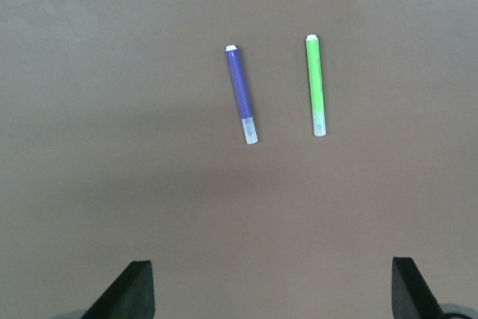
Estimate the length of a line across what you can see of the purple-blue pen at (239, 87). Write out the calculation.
Actual size ≈ 13.4 cm
Edge pixels: (231, 45), (251, 142)
Size in pixels = √((251 − 231)² + (142 − 45)²) = 99 px
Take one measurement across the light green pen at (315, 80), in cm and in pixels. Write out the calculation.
Actual size ≈ 13.5 cm
Edge pixels: (311, 34), (320, 136)
Size in pixels = √((320 − 311)² + (136 − 34)²) = 102 px
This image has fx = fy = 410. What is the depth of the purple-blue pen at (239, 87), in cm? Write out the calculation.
Distance = focal length × actual size / size in pixels = 410 × 13.4 / 99 = 55.5 cm
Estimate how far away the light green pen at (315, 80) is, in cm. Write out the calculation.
Distance = focal length × actual size / size in pixels = 410 × 13.5 / 102 = 54.3 cm
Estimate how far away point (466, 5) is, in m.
0.506
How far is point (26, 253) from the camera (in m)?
0.602
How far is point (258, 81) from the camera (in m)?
0.537
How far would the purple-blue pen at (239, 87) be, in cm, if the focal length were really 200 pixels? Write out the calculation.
Distance = focal length × actual size / size in pixels = 200 × 13.4 / 99 = 27.1 cm
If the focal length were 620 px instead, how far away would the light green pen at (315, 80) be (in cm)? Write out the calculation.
Distance = focal length × actual size / size in pixels = 620 × 13.5 / 102 = 82.1 cm
